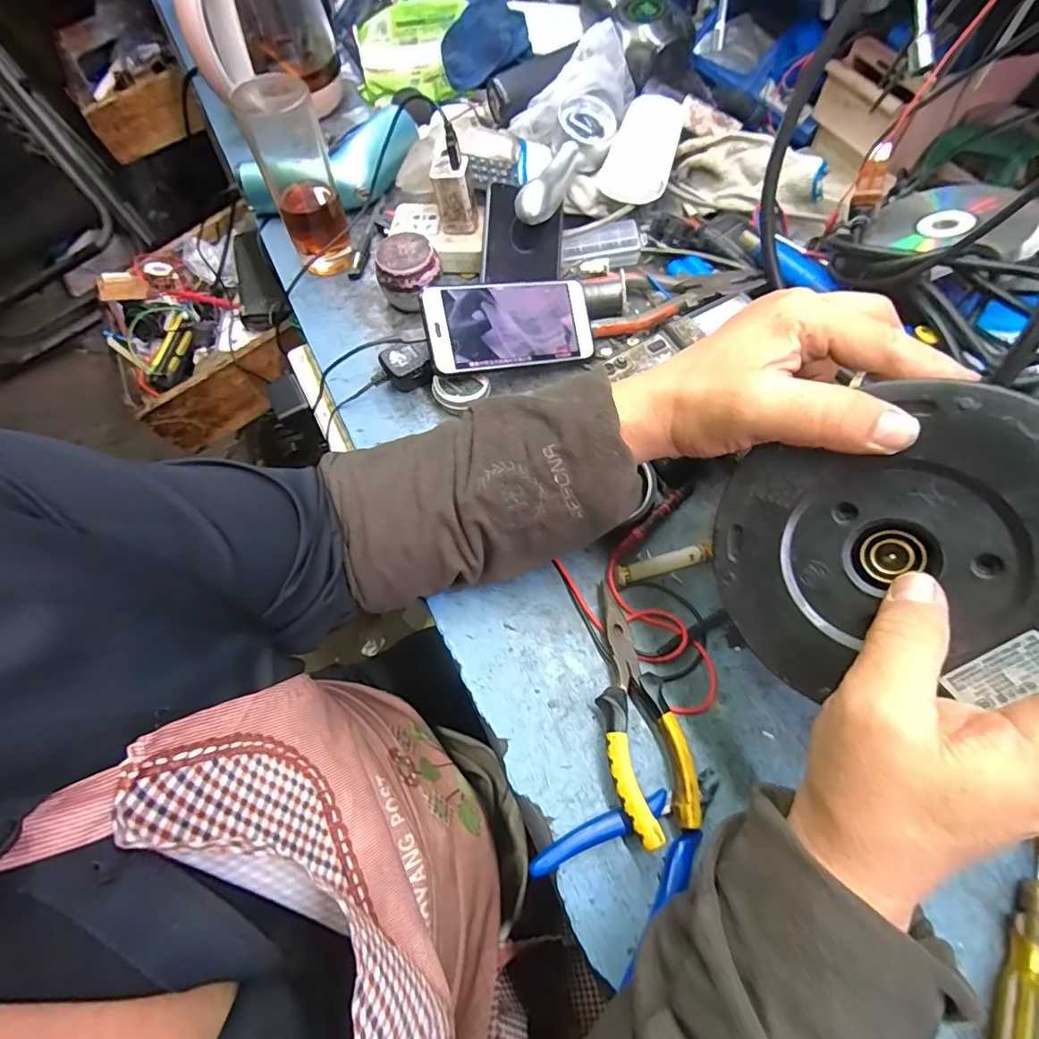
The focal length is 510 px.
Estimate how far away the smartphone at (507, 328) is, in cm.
46.3
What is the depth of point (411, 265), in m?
0.480
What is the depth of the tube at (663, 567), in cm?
38.3
